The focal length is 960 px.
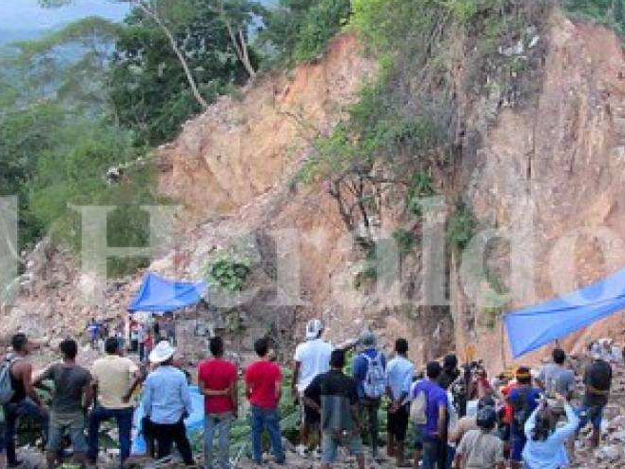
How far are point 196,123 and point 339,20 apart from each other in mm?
4989

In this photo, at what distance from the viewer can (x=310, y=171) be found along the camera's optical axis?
717 inches

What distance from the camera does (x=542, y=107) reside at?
15816 millimetres

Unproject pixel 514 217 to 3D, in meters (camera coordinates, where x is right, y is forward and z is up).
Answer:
(3.36, 15.83, 0.29)

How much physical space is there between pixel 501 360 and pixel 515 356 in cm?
407

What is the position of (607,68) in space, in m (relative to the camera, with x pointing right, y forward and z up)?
(4.83, 15.50, 2.71)

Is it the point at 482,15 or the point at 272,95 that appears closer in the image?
the point at 482,15

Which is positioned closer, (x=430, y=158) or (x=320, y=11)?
(x=430, y=158)

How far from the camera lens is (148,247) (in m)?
24.2

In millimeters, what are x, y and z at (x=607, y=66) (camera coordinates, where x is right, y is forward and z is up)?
(4831, 15521, 2764)

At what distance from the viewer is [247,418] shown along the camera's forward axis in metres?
10.5

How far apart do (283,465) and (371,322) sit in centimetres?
979

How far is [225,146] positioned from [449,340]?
31.7 feet

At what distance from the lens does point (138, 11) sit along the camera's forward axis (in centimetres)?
2782

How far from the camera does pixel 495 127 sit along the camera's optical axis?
16453mm

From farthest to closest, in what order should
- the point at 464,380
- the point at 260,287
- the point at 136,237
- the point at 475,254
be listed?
the point at 136,237 > the point at 260,287 > the point at 475,254 > the point at 464,380

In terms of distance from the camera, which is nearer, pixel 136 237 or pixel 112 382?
pixel 112 382

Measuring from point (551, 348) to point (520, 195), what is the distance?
328 cm

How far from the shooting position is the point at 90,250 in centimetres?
2412

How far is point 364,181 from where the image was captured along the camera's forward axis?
1845cm

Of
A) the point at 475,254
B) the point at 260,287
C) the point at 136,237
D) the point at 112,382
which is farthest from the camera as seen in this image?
the point at 136,237

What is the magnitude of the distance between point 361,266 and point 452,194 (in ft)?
8.95

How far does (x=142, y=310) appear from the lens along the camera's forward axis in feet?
57.5
